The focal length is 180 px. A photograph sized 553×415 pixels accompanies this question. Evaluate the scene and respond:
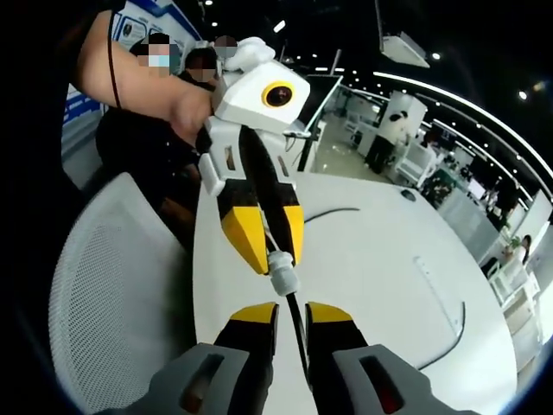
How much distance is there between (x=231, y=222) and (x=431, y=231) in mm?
854

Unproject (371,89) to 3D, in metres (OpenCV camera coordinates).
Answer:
(2.492, -3.622, 3.928)

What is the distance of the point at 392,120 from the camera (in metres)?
2.684

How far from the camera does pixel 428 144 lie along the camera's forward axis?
2.023 meters

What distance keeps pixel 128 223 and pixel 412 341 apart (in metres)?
0.583

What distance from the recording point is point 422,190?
2158 mm

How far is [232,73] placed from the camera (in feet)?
0.368

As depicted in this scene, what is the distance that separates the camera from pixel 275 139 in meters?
0.164

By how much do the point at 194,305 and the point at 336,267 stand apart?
28.7 centimetres

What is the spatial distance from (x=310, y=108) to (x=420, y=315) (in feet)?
2.340

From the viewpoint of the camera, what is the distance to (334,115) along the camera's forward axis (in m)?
4.448

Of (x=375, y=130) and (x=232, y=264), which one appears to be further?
(x=375, y=130)

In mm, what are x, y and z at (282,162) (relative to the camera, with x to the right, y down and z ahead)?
(-2, -47, 159)

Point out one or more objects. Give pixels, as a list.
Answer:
- cable gland (281, 272)

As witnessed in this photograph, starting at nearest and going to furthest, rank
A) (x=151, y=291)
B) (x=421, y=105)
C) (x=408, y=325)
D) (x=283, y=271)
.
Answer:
(x=283, y=271)
(x=151, y=291)
(x=408, y=325)
(x=421, y=105)

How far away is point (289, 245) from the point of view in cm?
13.4

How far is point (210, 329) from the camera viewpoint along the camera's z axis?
21.8 cm

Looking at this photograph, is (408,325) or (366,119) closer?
(408,325)
